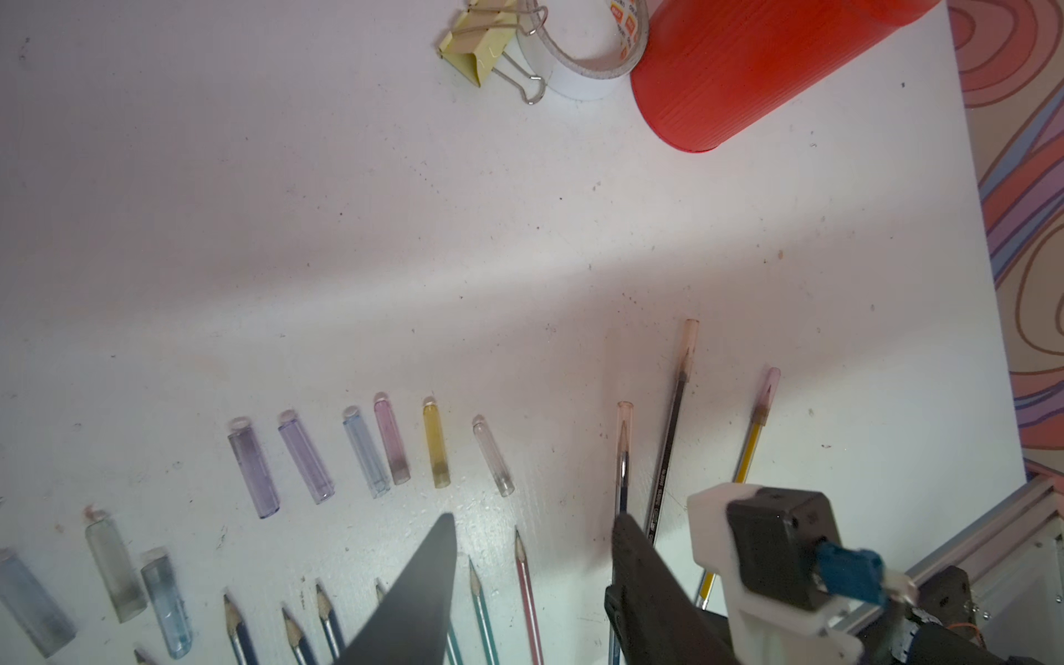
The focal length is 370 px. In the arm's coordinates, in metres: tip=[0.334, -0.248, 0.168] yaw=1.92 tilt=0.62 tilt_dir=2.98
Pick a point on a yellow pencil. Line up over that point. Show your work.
Yellow pencil: pixel (749, 455)
Going straight down, the gripper lands at: (457, 425)
Gap right in the picture ≈ 0.241 m
Gap up in the picture ≈ -0.038 m
Picture right, in the arm's axes = (cos(yaw), sin(yaw)) = (cos(1.92), sin(1.92)) = (-0.342, 0.940)
Picture up, in the arm's axes = (-sin(yaw), cos(yaw)) = (-0.940, -0.342)
Move = gap right × picture right + gap up × picture up = 0.241 × (-0.342, 0.940) + (-0.038) × (-0.940, -0.342) = (-0.047, 0.240) m
Goal = tip + move = (0.334, -0.248) + (-0.047, 0.240) = (0.287, -0.008) m
Length of the move = √((-0.047)² + 0.240²) = 0.245 m
Lined up before moving (within 0.02 m)? 0.245 ≥ 0.02, so no
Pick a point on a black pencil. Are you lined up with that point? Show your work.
Black pencil: pixel (666, 450)
Going straight down, the gripper lands at: (457, 425)
Gap right in the picture ≈ 0.157 m
Gap up in the picture ≈ -0.026 m
Picture right, in the arm's axes = (cos(yaw), sin(yaw)) = (cos(1.92), sin(1.92)) = (-0.342, 0.940)
Picture up, in the arm's axes = (-sin(yaw), cos(yaw)) = (-0.940, -0.342)
Move = gap right × picture right + gap up × picture up = 0.157 × (-0.342, 0.940) + (-0.026) × (-0.940, -0.342) = (-0.029, 0.156) m
Goal = tip + move = (0.334, -0.248) + (-0.029, 0.156) = (0.305, -0.092) m
Length of the move = √((-0.029)² + 0.156²) = 0.159 m
Lined up (within 0.02 m)? 0.159 ≥ 0.02, so no
